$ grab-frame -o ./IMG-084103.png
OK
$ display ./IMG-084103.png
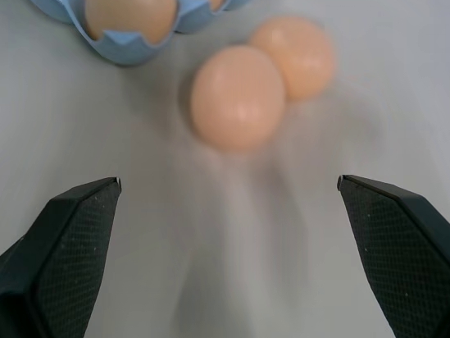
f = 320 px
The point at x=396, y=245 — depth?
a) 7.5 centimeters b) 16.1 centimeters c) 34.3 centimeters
a)

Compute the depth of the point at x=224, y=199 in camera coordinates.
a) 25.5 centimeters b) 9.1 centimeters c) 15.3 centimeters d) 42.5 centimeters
c)

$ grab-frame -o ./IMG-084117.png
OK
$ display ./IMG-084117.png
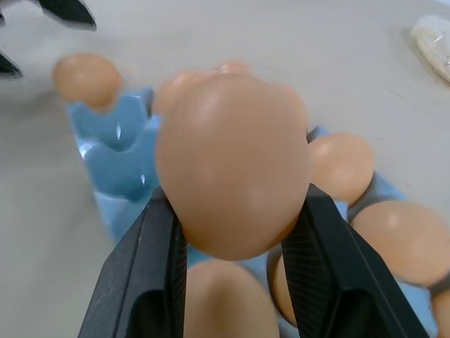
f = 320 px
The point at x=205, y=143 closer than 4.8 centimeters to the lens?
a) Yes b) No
b)

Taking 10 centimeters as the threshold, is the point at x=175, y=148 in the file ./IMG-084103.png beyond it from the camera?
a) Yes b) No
a)

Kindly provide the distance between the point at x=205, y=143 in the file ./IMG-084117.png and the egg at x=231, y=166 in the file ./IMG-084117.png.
0.7 centimeters

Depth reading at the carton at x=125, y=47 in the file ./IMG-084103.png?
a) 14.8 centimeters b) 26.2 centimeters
a)

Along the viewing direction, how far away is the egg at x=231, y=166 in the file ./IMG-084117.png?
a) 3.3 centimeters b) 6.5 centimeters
b)

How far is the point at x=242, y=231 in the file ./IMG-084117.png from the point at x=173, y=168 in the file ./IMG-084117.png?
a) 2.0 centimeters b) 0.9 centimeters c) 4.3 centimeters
a)

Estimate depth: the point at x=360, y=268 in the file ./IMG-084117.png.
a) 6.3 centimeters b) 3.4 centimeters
a)

